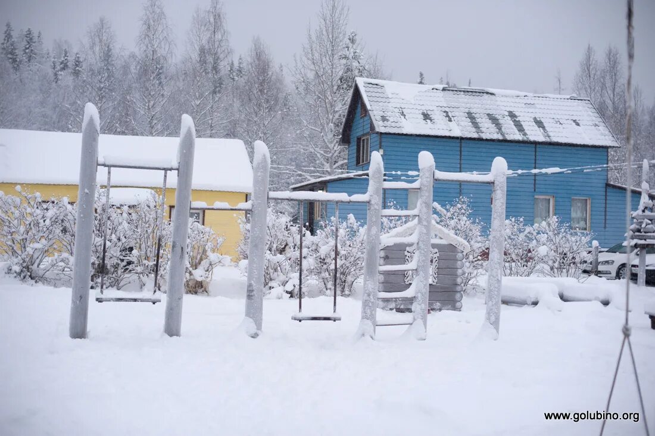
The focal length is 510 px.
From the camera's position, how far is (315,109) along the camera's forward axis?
2750 cm

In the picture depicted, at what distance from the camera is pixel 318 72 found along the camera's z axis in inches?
1039

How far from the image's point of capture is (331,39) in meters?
25.9

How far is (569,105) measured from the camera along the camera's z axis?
2286cm

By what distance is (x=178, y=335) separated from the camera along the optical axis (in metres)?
5.47

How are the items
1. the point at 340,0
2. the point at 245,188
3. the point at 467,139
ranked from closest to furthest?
the point at 245,188 < the point at 467,139 < the point at 340,0

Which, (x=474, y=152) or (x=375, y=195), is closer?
(x=375, y=195)

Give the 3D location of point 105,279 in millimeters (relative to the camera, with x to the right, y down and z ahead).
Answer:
(-4184, 1148, 9562)

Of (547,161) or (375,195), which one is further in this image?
(547,161)

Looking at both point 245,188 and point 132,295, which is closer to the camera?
point 132,295

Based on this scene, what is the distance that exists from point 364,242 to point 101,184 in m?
6.43

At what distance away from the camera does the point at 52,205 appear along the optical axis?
1011 centimetres

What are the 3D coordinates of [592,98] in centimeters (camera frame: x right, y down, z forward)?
(1712, -771, 3281)

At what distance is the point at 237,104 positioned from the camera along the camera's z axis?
129ft

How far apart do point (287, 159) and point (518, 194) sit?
18274 mm

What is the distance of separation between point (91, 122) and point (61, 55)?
62.8 m

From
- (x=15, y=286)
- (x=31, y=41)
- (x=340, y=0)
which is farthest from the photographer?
(x=31, y=41)

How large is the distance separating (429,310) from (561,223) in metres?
15.3

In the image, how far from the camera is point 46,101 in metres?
44.4

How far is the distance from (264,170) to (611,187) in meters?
20.7

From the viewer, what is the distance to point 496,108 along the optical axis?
72.4 feet

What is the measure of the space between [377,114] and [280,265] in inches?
458

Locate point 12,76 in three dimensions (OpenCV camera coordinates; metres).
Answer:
(-28.14, -12.62, 45.38)
